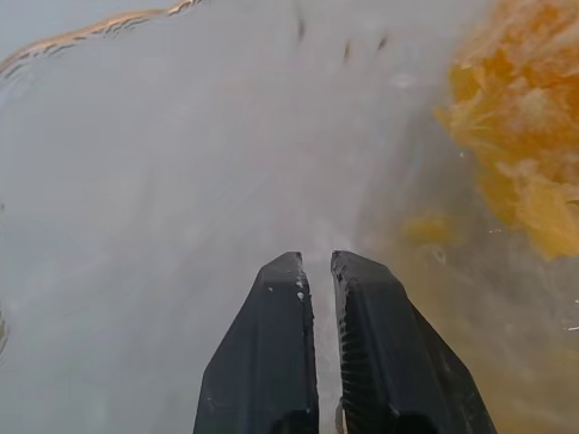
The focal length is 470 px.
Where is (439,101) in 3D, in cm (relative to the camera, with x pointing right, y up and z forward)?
(4.0, 3.0, 12.7)

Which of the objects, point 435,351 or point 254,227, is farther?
point 254,227

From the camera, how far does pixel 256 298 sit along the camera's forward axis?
78 mm

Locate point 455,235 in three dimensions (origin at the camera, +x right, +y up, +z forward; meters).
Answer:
(0.042, -0.005, 0.122)

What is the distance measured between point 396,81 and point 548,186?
0.159 feet

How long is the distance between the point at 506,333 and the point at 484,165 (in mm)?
41

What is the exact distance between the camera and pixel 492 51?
4.52 inches

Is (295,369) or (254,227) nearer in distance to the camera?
(295,369)

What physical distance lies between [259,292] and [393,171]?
0.218 feet

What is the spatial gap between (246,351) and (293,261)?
0.114ft

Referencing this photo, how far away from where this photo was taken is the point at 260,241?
0.14 meters

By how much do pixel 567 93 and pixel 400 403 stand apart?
81 millimetres

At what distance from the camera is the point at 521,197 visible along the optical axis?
0.11 m

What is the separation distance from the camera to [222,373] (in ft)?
0.21

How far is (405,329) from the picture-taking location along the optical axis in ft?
0.23

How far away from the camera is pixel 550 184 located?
0.11 m

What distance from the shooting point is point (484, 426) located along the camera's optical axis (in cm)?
6.1

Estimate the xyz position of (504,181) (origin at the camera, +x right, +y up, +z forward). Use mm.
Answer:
(49, 8, 110)

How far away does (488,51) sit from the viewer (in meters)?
0.12

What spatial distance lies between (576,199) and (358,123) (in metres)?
0.06

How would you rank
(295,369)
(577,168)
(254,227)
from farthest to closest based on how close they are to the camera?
(254,227) → (577,168) → (295,369)

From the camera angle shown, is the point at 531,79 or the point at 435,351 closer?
the point at 435,351

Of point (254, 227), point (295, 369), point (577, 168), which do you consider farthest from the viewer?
point (254, 227)
